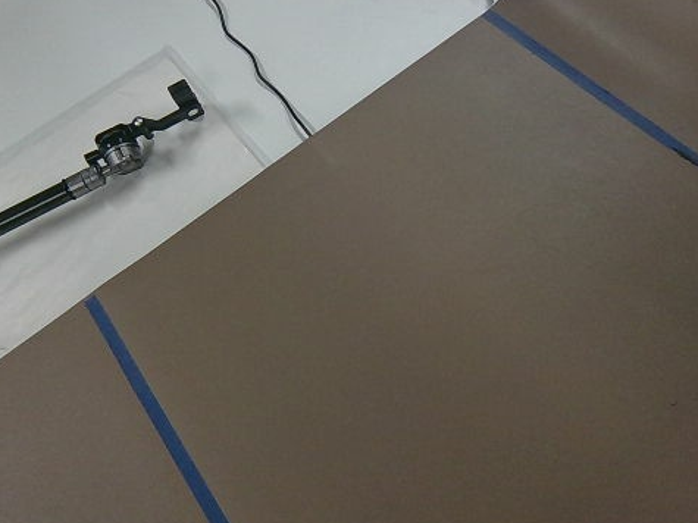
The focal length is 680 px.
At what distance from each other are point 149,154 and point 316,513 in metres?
0.437

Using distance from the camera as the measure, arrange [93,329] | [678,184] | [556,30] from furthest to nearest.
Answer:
[556,30] > [93,329] > [678,184]

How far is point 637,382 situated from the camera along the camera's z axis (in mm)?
422

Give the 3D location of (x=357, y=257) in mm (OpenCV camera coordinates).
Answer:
(6, -3, 497)

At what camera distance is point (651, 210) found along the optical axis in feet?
1.541

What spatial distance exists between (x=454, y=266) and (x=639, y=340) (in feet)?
0.417

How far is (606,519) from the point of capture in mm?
393

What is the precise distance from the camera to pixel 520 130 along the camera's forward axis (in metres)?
0.519

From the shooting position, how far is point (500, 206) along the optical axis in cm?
49.4

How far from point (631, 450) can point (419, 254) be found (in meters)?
0.183

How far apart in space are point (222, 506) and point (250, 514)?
20 millimetres

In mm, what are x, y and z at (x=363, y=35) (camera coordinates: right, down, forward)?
(16, -246, 736)

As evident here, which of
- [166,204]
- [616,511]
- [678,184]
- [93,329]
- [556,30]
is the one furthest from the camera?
[166,204]

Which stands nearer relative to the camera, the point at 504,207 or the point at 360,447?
the point at 360,447

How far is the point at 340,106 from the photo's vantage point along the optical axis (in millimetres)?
698

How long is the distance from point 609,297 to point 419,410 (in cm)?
14.4

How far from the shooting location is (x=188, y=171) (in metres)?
0.695

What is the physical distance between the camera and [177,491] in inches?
17.54

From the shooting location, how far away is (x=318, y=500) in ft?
1.401

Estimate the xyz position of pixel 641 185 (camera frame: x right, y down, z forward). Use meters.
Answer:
(0.206, -0.053, 0.480)

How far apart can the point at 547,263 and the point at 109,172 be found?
0.438 m

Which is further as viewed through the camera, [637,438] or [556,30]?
[556,30]

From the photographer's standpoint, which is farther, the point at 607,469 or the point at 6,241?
the point at 6,241
